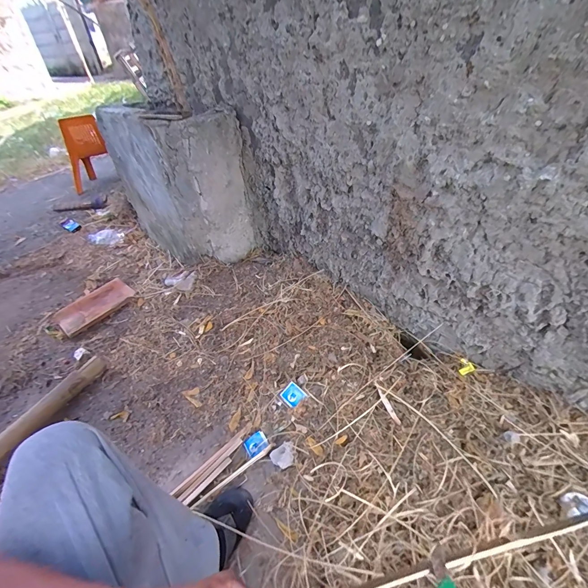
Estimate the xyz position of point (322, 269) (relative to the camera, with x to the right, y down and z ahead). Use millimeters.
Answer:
(108, -93, 1219)

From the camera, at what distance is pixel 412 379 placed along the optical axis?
931mm

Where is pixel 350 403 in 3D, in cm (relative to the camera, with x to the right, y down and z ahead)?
(15.7, 30.3, 88.7)

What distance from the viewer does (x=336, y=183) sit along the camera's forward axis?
38.16 inches

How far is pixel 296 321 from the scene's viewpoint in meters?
1.11

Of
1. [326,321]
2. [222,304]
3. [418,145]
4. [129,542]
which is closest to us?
[129,542]

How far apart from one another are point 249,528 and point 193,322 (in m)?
0.68

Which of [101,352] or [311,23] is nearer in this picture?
[311,23]

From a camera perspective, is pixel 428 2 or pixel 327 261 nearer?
pixel 428 2

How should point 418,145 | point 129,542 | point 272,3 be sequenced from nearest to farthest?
1. point 129,542
2. point 418,145
3. point 272,3

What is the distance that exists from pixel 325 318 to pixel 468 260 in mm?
483

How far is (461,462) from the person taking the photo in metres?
0.75

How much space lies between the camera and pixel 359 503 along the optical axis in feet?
2.38

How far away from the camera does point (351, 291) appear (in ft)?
3.78

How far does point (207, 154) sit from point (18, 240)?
139.6 cm

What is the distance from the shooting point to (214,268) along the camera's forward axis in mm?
1310

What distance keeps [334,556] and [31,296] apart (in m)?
1.65

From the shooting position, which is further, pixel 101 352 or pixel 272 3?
pixel 101 352

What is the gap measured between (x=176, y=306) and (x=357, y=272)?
70.1 cm

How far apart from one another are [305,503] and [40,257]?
1774 mm

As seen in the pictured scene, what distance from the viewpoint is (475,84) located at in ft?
2.01

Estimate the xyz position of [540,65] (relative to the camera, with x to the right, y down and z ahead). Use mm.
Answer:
(413, -383, 538)

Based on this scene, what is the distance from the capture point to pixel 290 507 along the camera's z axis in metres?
0.75
